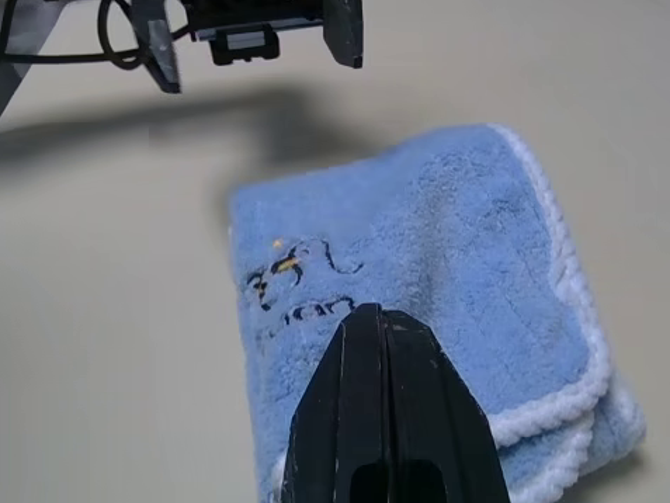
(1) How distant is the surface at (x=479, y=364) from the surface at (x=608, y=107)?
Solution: From the surface at (x=608, y=107) to the surface at (x=479, y=364) it is 26.6cm.
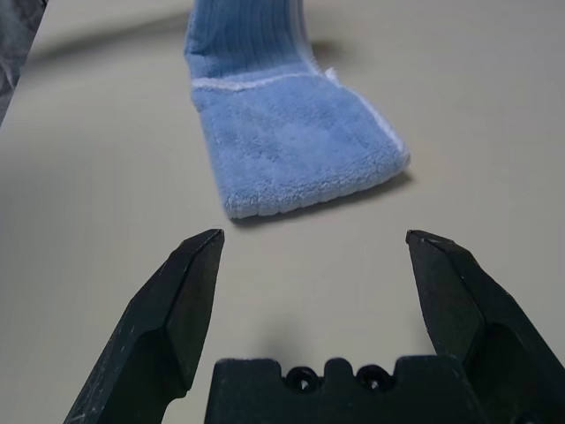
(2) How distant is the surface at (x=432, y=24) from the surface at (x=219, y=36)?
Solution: From the surface at (x=219, y=36) to the surface at (x=432, y=24) it is 22.5cm.
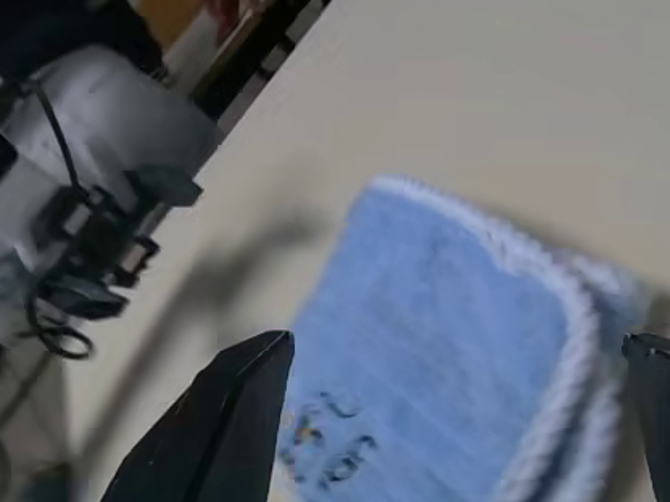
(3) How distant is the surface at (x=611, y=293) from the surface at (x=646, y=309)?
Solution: From the surface at (x=646, y=309) to the surface at (x=611, y=293) it is 1.2cm.
